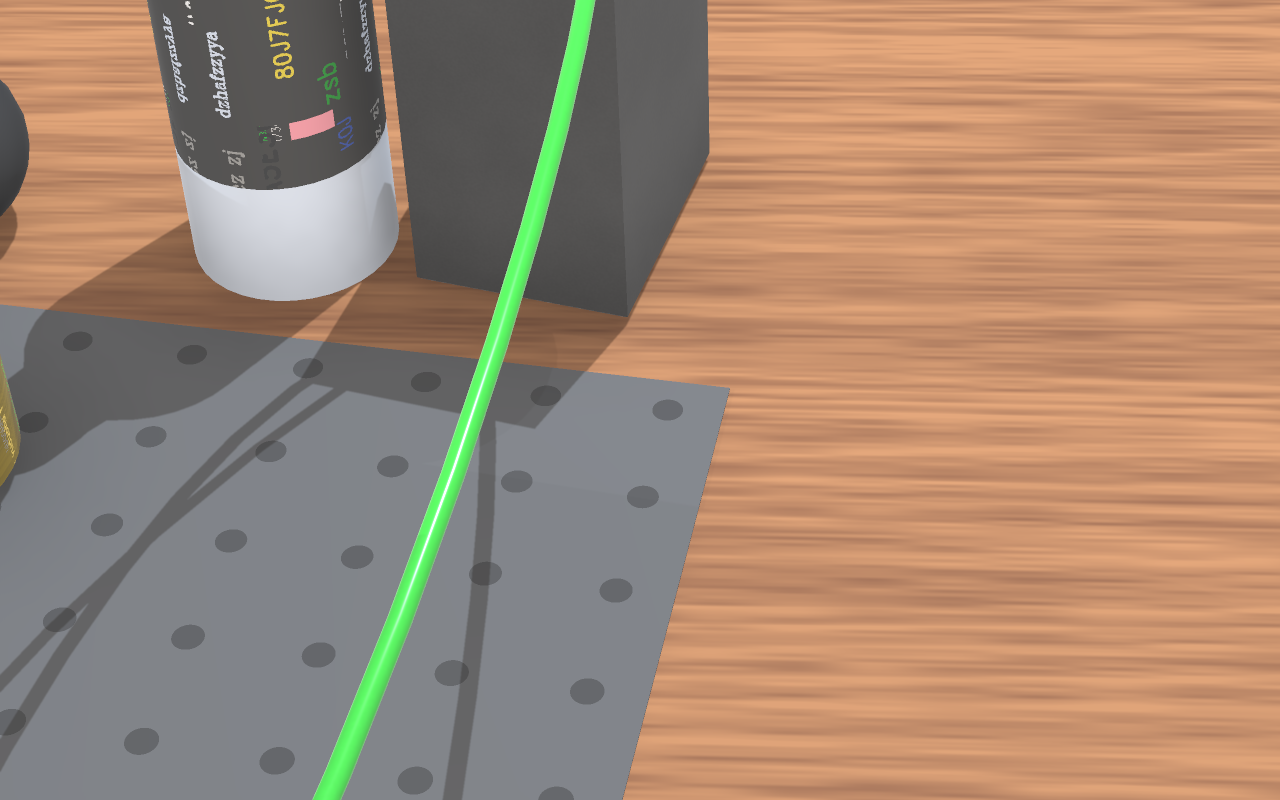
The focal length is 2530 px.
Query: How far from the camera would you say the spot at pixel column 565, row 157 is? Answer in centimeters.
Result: 67.7 centimeters.
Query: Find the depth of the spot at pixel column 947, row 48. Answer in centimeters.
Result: 80.4 centimeters.
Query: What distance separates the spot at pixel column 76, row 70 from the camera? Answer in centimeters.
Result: 80.9 centimeters.
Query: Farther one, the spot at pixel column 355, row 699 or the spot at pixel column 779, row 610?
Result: The spot at pixel column 779, row 610.
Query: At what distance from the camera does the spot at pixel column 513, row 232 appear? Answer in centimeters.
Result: 70.1 centimeters.
